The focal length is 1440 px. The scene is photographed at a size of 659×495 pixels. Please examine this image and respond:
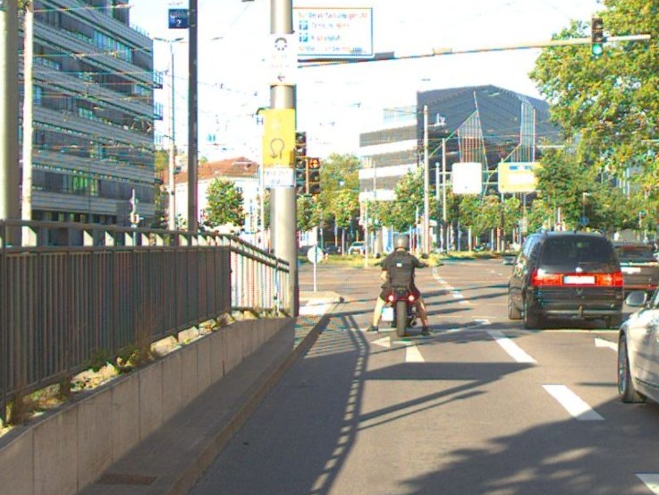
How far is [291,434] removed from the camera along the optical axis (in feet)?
38.5

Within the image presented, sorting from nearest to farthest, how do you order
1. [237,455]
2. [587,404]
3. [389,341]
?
[237,455] < [587,404] < [389,341]

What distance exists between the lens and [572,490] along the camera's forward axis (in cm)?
905

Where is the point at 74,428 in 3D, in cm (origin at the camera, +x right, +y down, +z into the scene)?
(-136, 92, 784)

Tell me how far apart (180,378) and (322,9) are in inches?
854

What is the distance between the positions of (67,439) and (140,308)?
3123 mm

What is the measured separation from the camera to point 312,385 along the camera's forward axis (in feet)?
51.9

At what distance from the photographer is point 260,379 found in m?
15.0

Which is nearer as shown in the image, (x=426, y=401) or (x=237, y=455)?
(x=237, y=455)

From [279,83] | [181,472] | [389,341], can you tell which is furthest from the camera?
[279,83]

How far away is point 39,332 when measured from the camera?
25.2 feet

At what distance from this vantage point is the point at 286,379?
1633 centimetres

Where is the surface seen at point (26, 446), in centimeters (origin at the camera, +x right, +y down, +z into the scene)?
(-141, 88, 687)

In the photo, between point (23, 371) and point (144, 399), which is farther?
point (144, 399)

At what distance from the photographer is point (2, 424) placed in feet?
23.2

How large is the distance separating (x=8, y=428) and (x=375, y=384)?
9.13m

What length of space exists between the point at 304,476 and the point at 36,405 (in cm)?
265

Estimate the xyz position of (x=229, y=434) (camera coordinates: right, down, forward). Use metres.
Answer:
(-0.75, 1.35, 11.02)

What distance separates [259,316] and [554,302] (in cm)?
708

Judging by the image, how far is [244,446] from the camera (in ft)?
36.4

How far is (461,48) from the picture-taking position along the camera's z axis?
32.5 meters

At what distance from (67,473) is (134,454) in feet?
6.49

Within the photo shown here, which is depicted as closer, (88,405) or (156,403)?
(88,405)
